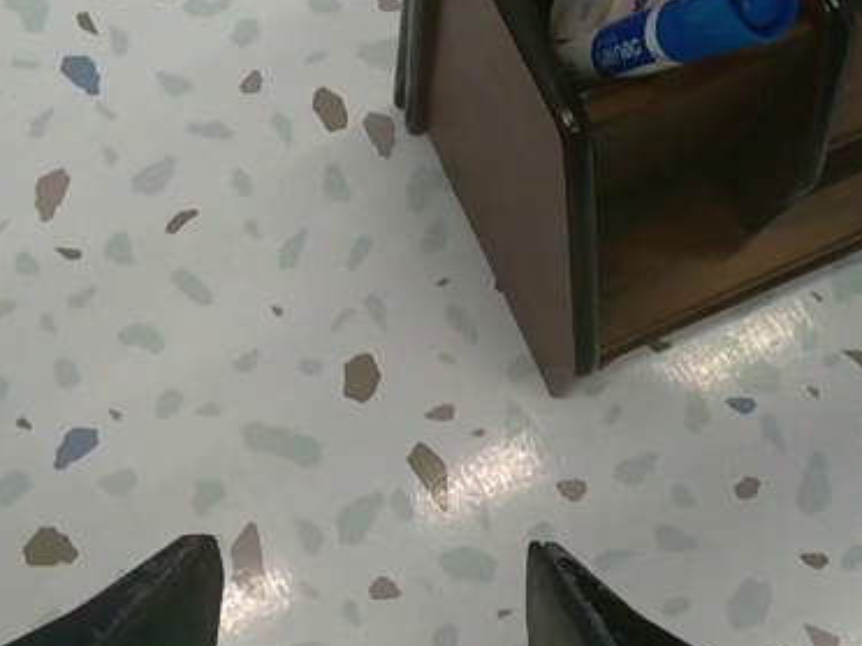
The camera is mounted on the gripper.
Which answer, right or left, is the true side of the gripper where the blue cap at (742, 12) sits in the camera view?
right
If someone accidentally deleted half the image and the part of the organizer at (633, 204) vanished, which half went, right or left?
right
